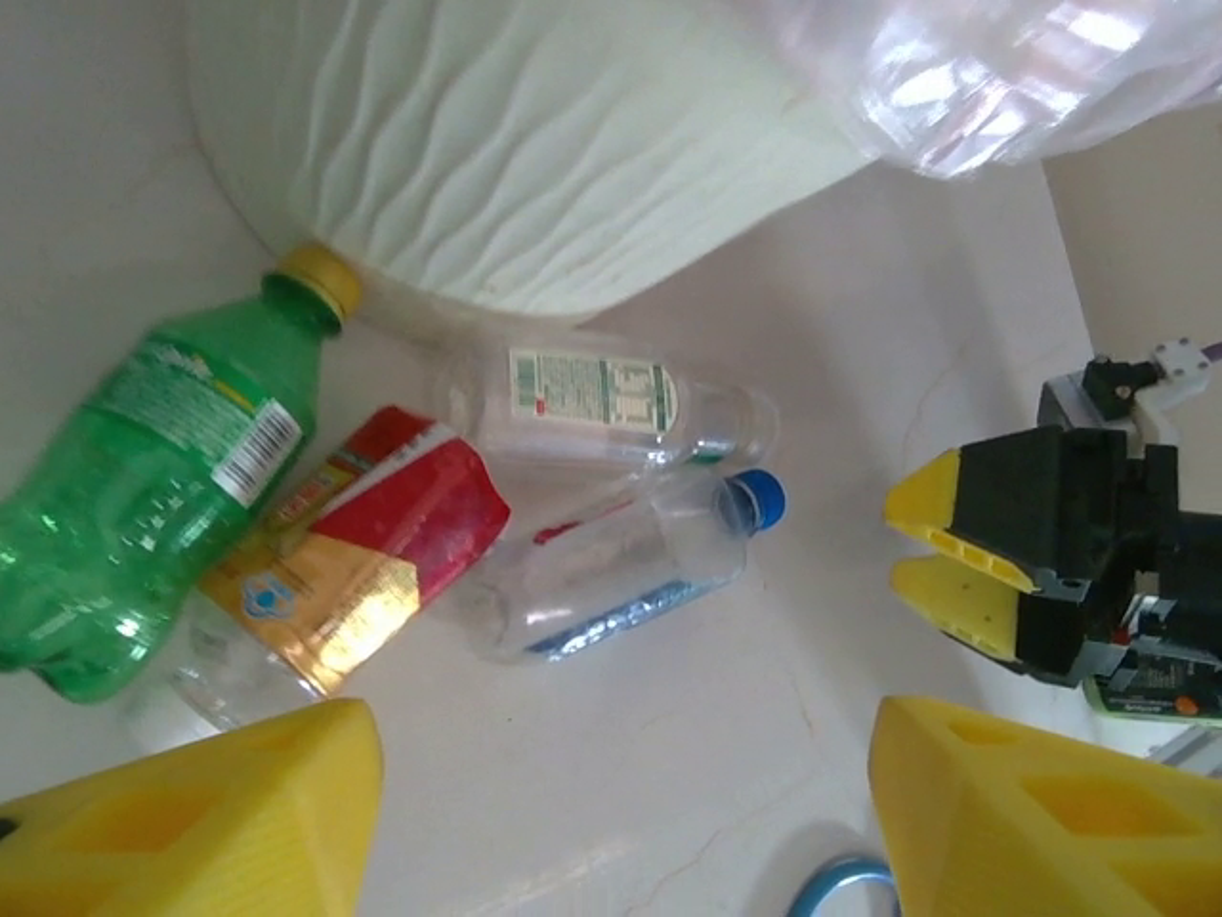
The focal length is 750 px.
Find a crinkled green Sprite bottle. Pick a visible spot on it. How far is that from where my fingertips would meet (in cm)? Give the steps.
Where the fingertips would meet: at (624, 736), depth ≈ 9.4 cm
Crinkled green Sprite bottle: at (163, 467), depth ≈ 21.2 cm
Forward = object depth - fingertip depth = 21.2 - 9.4 = 11.8 cm
Right of the fingertips ≈ -12.9 cm
Down from the fingertips ≈ -3.2 cm
Straight-line distance = √(forward² + right² + down²) = √(11.8² + (-12.9)² + (-3.2)²) = 17.8 cm
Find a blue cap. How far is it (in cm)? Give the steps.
Position in the image: (766, 491)
Edge pixels: (749, 471), (776, 521)
Span in the image = √((776 - 749)² + (521 - 471)²) = 57 px
Real span ≈ 2.8 cm
Distance = focal length × real span / span in the image = 750 × 2.8 / 57 = 36.8 cm
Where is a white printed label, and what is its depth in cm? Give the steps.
Position in the image: (558, 386)
Edge pixels: (588, 423), (596, 358)
Span in the image = √((596 - 588)² + (423 - 358)²) = 65 px
Real span ≈ 2.7 cm
Distance = focal length × real span / span in the image = 750 × 2.7 / 65 = 31.2 cm
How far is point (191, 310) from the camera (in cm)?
27.9
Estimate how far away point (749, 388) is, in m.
0.36
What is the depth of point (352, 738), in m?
0.09
